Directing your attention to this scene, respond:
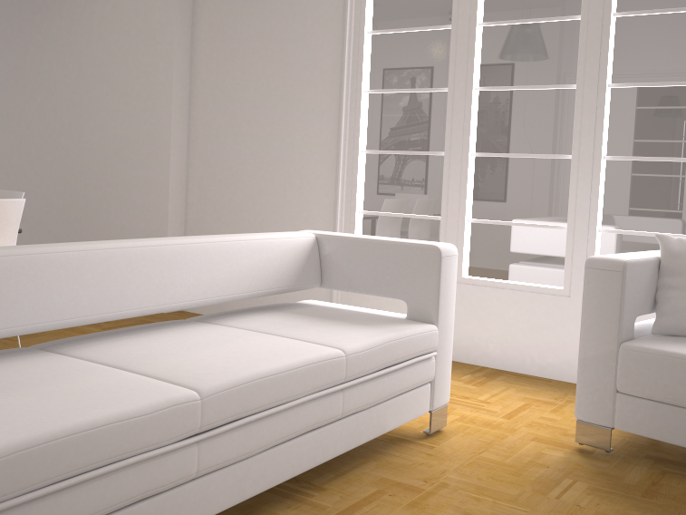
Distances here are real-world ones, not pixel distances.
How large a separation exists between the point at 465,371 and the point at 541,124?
153 cm

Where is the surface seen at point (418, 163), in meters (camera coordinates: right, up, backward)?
(0.49, 0.61, -5.21)

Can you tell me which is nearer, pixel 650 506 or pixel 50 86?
pixel 650 506

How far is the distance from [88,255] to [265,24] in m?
3.52

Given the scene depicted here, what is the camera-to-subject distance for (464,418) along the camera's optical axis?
154 inches

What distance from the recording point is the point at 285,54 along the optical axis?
5.68 metres

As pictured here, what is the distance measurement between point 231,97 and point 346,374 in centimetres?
359

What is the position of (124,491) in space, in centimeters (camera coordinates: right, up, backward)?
(-55, -59, -204)

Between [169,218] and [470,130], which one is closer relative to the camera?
[470,130]

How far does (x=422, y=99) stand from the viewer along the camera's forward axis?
5168 millimetres

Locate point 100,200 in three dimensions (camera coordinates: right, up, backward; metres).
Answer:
(-2.01, 0.47, -6.56)

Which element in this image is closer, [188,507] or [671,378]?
[188,507]

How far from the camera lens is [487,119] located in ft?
16.2

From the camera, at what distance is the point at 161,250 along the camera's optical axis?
296 centimetres

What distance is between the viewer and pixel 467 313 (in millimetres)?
5043

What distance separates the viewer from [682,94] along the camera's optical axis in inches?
171

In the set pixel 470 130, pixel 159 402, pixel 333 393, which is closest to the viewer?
pixel 159 402

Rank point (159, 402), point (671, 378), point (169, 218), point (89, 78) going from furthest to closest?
point (89, 78)
point (169, 218)
point (671, 378)
point (159, 402)

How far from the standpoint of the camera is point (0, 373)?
7.45ft

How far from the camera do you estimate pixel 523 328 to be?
4.85 m

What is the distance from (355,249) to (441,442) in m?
0.93

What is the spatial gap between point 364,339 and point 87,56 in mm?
4589

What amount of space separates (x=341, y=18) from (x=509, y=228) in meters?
1.84
